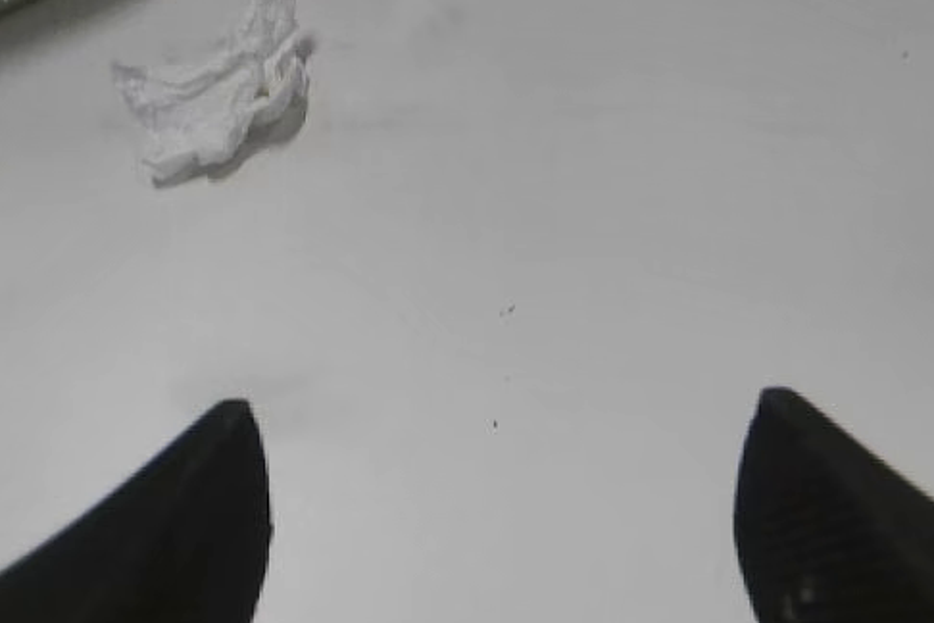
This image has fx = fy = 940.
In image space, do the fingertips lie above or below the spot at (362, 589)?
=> Above
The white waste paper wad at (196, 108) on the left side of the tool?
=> Yes
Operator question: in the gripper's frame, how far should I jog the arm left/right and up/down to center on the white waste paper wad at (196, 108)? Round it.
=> Left by 13 cm and down by 3 cm
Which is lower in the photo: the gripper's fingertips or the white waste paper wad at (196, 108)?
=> The gripper's fingertips
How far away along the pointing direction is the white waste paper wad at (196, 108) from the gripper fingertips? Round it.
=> 32 cm
